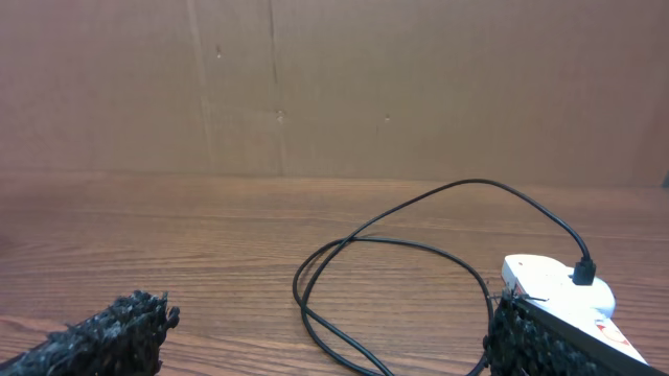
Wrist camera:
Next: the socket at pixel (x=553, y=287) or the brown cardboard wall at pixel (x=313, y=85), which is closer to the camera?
That's the socket.

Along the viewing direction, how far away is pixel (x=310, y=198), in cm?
It's roughly 57.0 centimetres from the lens.

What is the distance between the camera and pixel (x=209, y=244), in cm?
Around 45.5 centimetres.

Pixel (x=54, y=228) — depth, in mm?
The depth is 504 millimetres.

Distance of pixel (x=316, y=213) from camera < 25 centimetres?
no

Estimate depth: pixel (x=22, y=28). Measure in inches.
It's 24.0 inches away.

